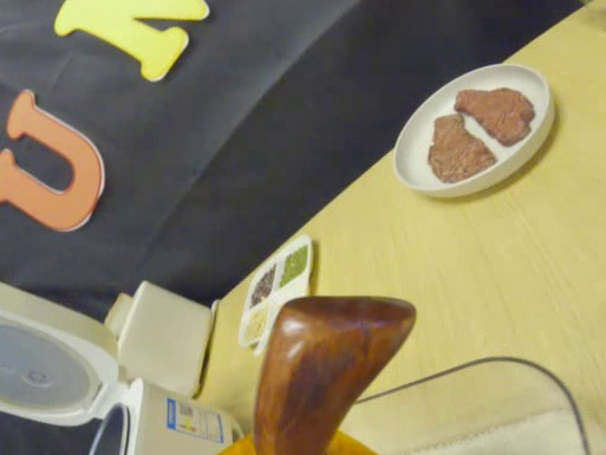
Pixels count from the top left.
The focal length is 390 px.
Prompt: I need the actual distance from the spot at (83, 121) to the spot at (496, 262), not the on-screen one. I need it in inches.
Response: I'd say 27.6 in.

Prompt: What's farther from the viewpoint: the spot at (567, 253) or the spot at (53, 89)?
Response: It's the spot at (53, 89).

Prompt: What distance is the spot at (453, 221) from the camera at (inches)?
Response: About 13.9 in.

